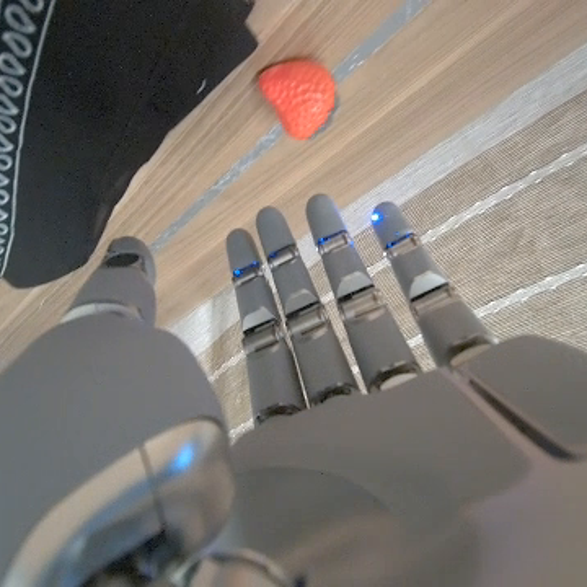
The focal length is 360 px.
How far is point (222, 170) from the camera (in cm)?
30.8
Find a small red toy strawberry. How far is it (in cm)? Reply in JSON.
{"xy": [297, 98], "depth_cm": 22.6}
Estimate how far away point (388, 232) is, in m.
0.140
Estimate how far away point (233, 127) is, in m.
0.261
